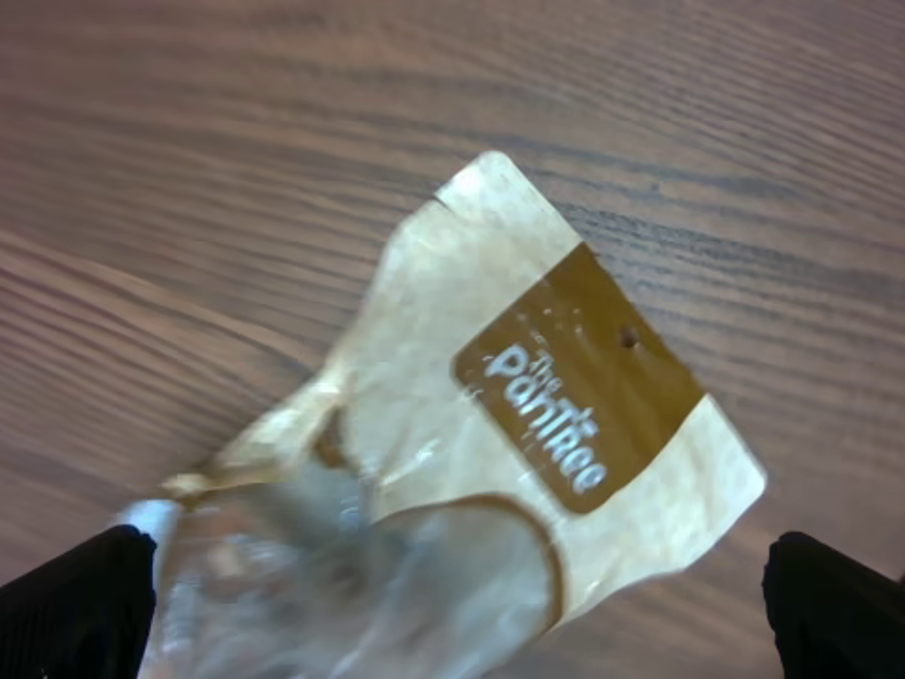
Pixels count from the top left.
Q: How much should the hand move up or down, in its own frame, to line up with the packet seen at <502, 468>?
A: Down 6.5 cm.
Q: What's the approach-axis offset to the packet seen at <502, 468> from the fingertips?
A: 11.1 cm.
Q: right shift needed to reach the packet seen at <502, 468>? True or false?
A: True.
